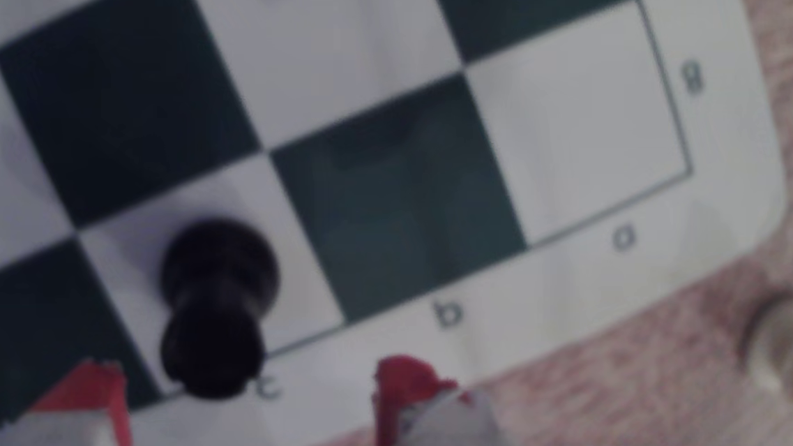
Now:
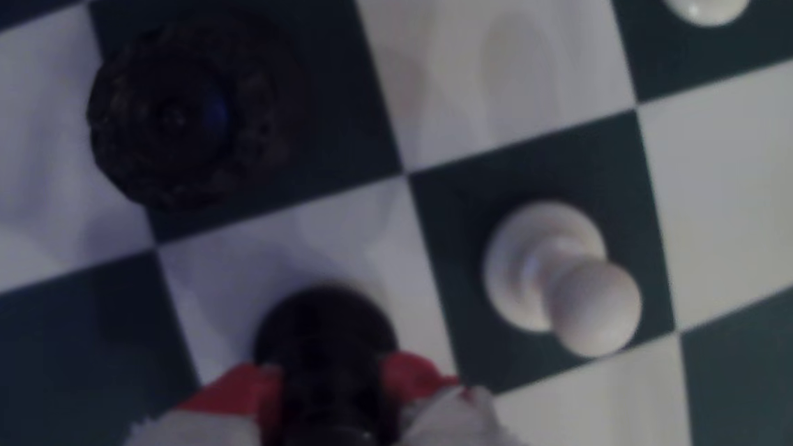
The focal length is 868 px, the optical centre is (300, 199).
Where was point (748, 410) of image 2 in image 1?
out of view
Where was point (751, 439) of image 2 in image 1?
out of view
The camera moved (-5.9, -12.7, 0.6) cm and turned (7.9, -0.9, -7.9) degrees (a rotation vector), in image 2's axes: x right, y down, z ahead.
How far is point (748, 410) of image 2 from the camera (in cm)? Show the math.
Same point in image 1: out of view, so can't triangulate
Depth by eye ≈ 12.7 cm
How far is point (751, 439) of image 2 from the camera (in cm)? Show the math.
Same point in image 1: out of view, so can't triangulate
Depth by eye ≈ 12.8 cm
